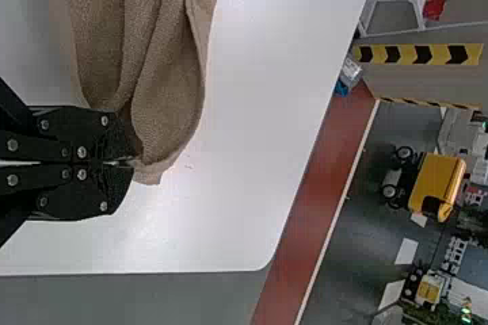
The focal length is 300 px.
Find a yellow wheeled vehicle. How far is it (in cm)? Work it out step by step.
Pixel: (422, 182)
Edge pixels: (413, 212), (430, 153)
Span in pixels = sqrt((430 - 413)^2 + (212 - 153)^2) = 61 px
Real span: about 74.2 cm
Depth = focal length * real span / span in pixels = 300 * 74.2 / 61 = 364.9 cm
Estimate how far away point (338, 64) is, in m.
0.555
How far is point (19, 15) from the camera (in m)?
0.240
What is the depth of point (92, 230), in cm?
30.0
